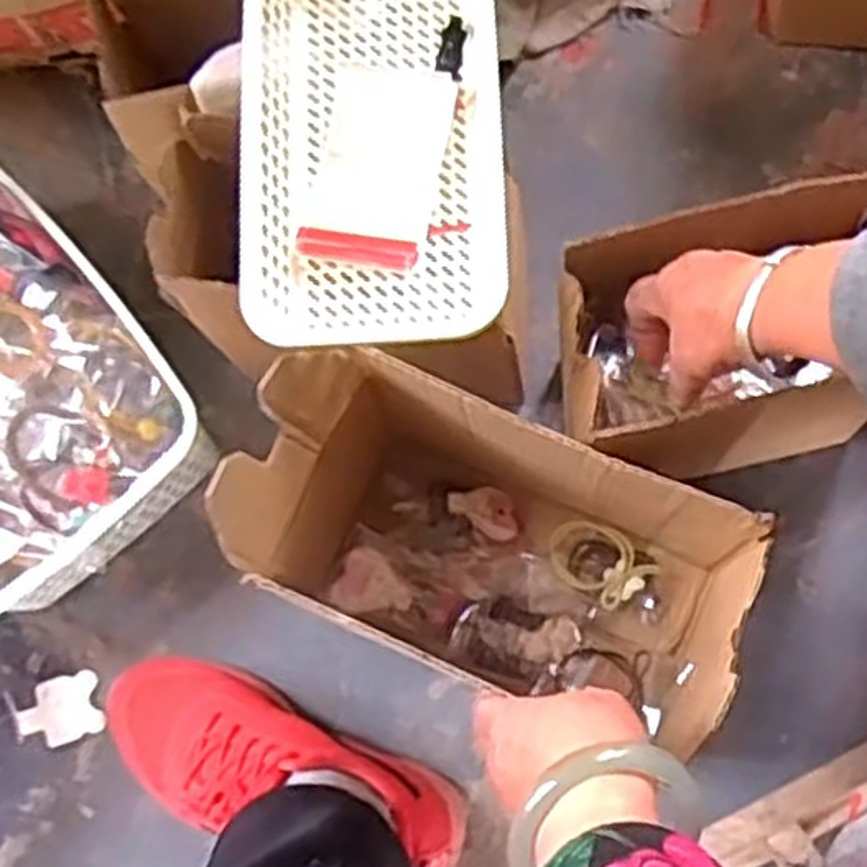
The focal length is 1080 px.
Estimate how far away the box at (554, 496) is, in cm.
61.1
